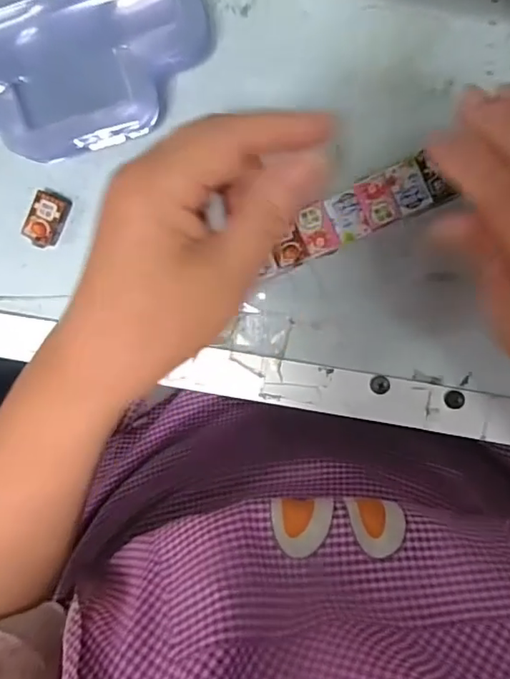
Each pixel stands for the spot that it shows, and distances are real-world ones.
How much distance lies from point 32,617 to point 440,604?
0.18m

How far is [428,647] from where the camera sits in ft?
0.66

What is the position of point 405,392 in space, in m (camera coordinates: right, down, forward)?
(0.079, 0.027, 0.289)

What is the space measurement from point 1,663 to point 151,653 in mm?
88

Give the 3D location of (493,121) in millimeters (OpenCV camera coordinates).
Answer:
(96, -88, 217)

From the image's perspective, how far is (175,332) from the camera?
201 millimetres

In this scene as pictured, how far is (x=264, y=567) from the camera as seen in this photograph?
0.22 m

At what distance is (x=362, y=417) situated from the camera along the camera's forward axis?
0.956 feet

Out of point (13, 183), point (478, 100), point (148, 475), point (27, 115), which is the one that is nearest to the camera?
point (478, 100)

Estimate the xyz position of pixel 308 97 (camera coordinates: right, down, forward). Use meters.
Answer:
(0.027, -0.122, 0.271)

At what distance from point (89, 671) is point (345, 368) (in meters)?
0.17

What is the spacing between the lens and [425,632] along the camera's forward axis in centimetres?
20.7

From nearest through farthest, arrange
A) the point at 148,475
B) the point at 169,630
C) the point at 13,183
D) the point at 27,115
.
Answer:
the point at 169,630
the point at 27,115
the point at 13,183
the point at 148,475

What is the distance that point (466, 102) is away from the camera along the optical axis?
0.22 m

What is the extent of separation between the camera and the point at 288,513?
0.752 ft

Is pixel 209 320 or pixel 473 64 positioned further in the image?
pixel 473 64

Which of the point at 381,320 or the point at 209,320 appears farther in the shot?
the point at 381,320

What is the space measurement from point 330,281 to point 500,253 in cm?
9.0

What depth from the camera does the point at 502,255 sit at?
0.701 feet

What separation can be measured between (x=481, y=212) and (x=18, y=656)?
10.55 inches

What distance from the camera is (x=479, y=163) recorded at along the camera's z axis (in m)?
0.21

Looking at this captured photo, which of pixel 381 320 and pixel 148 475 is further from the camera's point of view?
pixel 148 475

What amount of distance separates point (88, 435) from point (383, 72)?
220 millimetres
